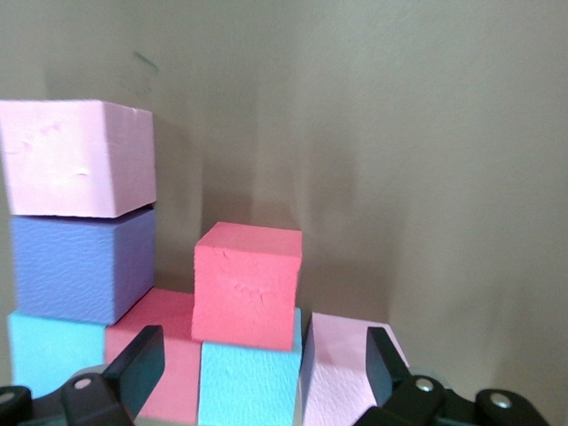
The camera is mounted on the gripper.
> Where does the pink cube near 172,403 sit, left or right, with respect to the gripper?
left
> Where does the blue block near 247,388 sit, left or right, with respect to the gripper?
left
> Camera frame question: should the TCP go up or down to point at the pink cube near 172,403?
down
